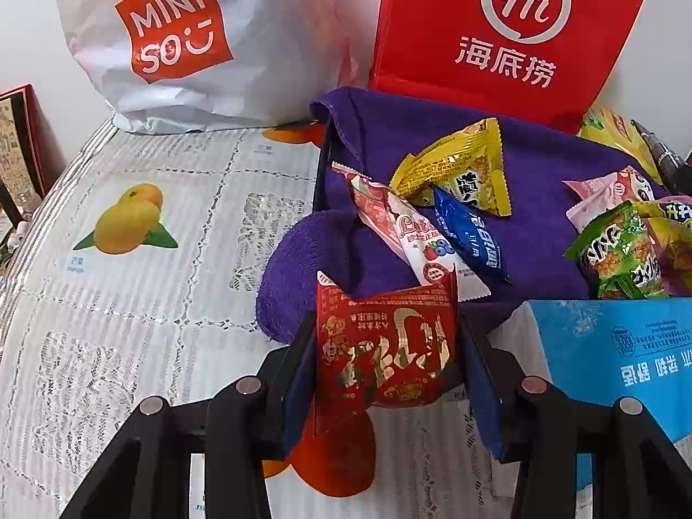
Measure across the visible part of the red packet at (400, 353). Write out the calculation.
Actual span: about 4.2 cm
Edges: (317, 353), (456, 353)
Apparent span = 456 - 317 = 139 px
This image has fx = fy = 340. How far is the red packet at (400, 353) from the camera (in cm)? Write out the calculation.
Distance = focal length * actual span / apparent span = 340 * 4.2 / 139 = 10.3 cm
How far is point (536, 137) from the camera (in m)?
0.306
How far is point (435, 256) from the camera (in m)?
0.170
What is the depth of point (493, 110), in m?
0.297
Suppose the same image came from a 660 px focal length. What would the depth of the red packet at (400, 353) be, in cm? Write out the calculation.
Distance = focal length * actual span / apparent span = 660 * 4.2 / 139 = 19.9 cm
